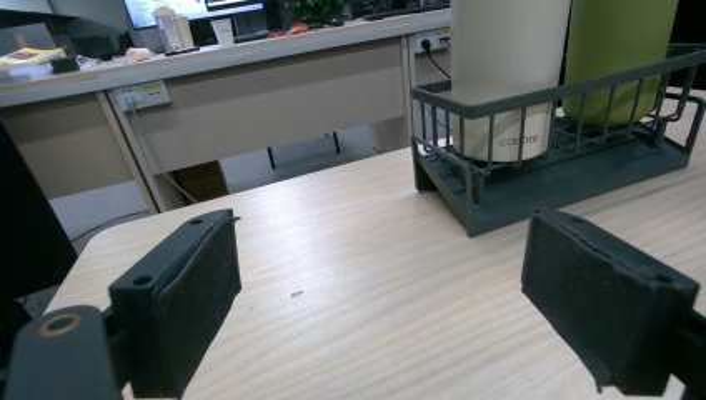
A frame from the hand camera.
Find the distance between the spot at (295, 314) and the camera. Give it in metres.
It's roughly 0.242 m from the lens.
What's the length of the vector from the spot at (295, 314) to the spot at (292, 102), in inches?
Looks like 54.2 in.
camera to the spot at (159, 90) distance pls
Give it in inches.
Roughly 52.4 in.
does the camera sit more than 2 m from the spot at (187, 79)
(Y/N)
N.
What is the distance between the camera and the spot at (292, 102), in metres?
About 1.511 m.
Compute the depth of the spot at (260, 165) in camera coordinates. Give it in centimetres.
Roughly 231.4 cm.
